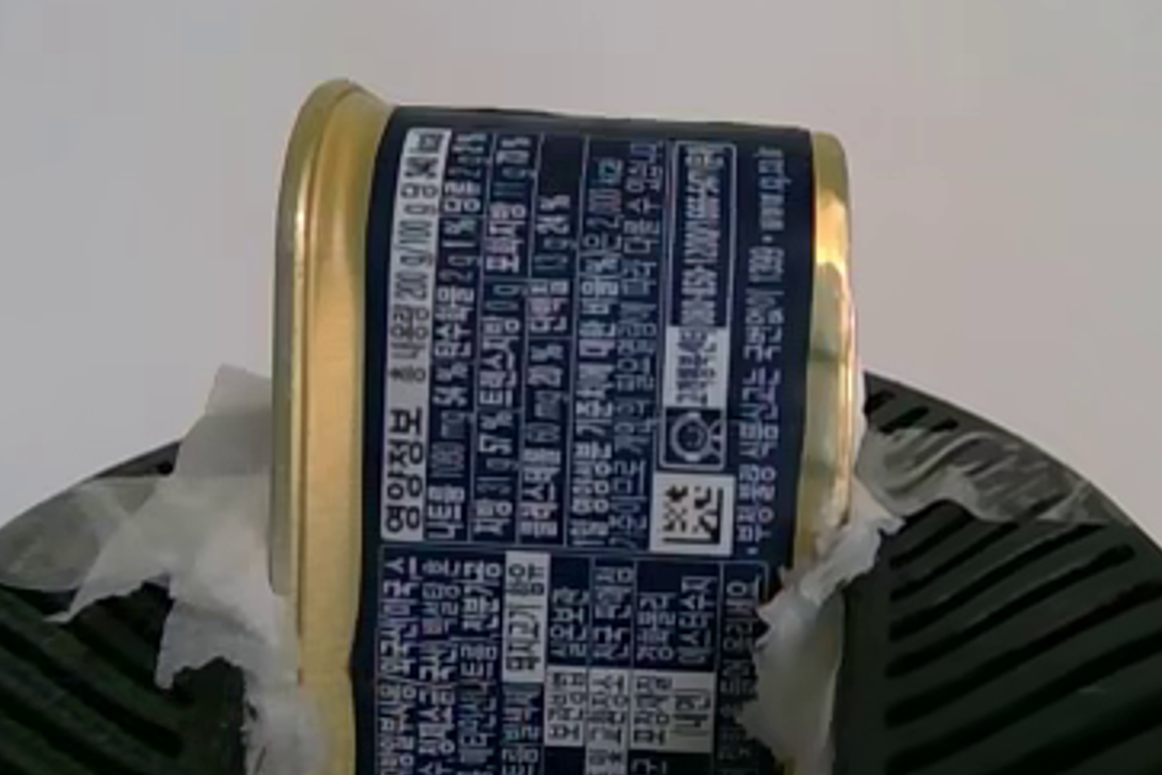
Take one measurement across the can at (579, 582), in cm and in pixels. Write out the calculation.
Real size: about 4.0 cm
Endpoints: (272, 578), (771, 586)
Size in pixels = sqrt((771 - 272)^2 + (586 - 578)^2) = 499 px
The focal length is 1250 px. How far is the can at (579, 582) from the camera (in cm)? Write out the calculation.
Distance = focal length * real size / size in pixels = 1250 * 4.0 / 499 = 10.0 cm
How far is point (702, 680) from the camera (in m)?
0.10
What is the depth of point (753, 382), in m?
0.10
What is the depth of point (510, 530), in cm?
10.1
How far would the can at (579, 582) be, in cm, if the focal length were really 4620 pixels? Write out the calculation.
Distance = focal length * real size / size in pixels = 4620 * 4.0 / 499 = 37.0 cm
